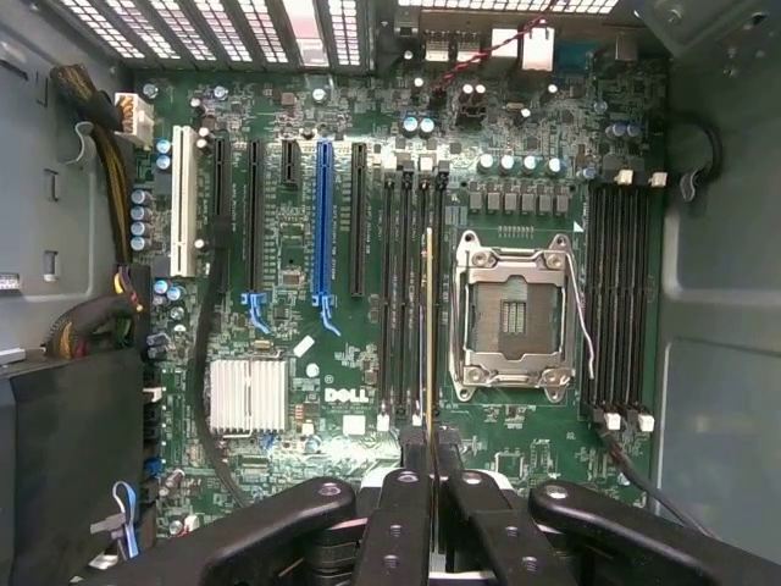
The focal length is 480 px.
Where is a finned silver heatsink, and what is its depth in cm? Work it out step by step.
Location: (248, 402)
Edge pixels: (210, 396), (287, 396)
Span in the image = 287 - 210 = 77 px
True span ≈ 4.5 cm
Distance = focal length · true span / span in the image = 480 · 4.5 / 77 = 28.1 cm
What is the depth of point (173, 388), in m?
0.291
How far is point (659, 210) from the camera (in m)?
0.292
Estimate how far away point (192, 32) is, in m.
0.242
